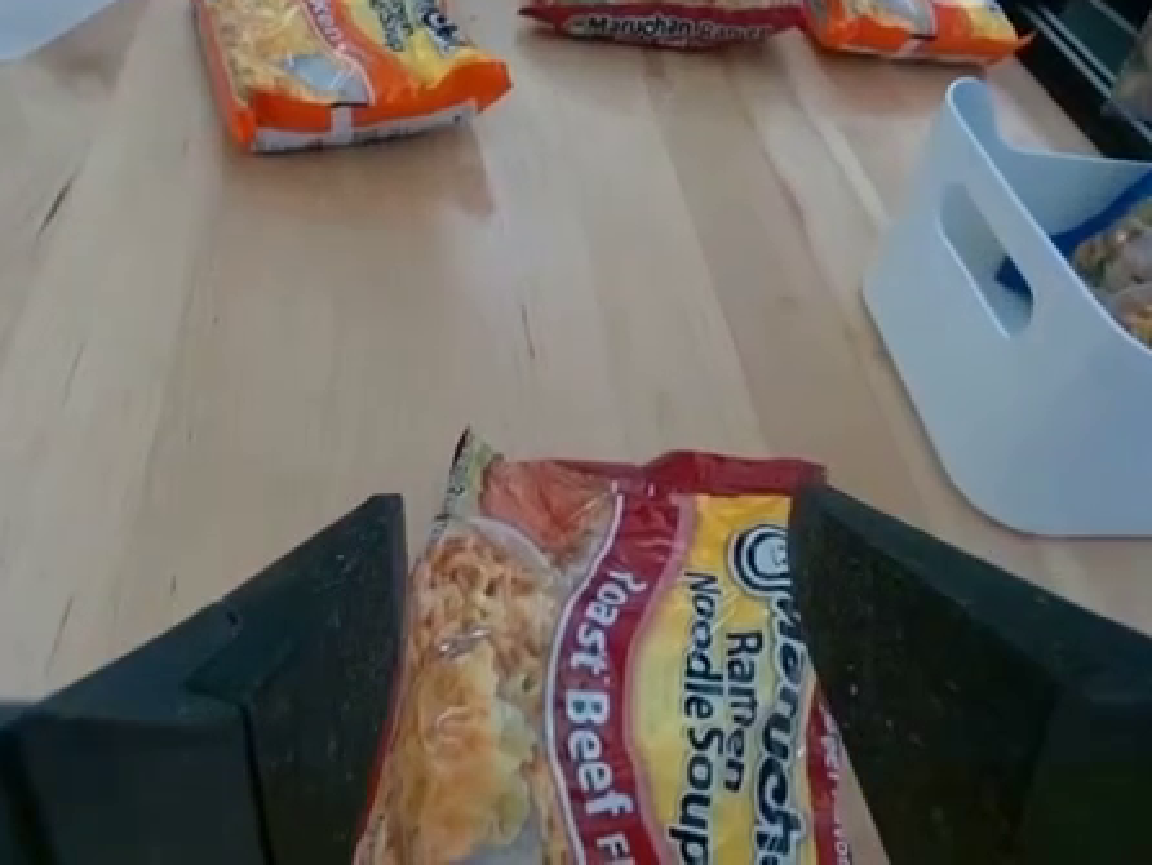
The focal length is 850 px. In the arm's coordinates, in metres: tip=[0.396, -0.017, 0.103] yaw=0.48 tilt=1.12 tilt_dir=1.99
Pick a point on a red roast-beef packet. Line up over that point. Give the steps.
Red roast-beef packet: at (618, 659)
Where the gripper would land: (510, 761)
Gap right in the image ≈ 0.023 m
Gap up in the image ≈ 0.023 m
Image right, in the arm's axes = (cos(yaw), sin(yaw)) = (cos(0.48), sin(0.48)) = (0.887, 0.462)
Image up, in the arm's axes = (-sin(yaw), cos(yaw)) = (-0.462, 0.887)
Move = gap right · image right + gap up · image up = 0.023 · (0.887, 0.462) + 0.023 · (-0.462, 0.887) = (0.010, 0.031) m
Goal = tip + move = (0.396, -0.017) + (0.010, 0.031) = (0.406, 0.014) m
Distance to move = √(0.010² + 0.031²) = 0.033 m
Lined up to begin with (within 0.02 m)? 0.033 ≥ 0.02, so no
